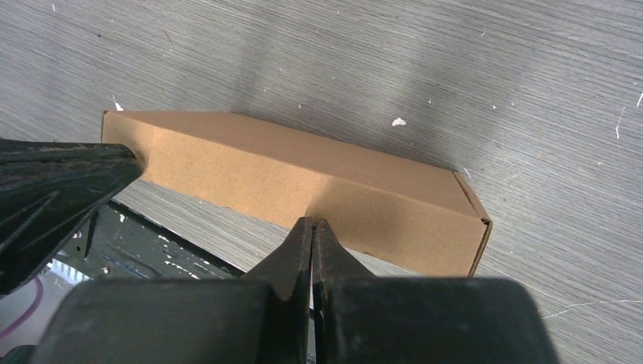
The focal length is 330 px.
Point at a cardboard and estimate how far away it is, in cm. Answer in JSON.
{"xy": [271, 171], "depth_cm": 15.1}
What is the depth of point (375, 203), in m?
0.141
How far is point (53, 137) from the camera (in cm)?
36.9
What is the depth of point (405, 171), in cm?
20.0
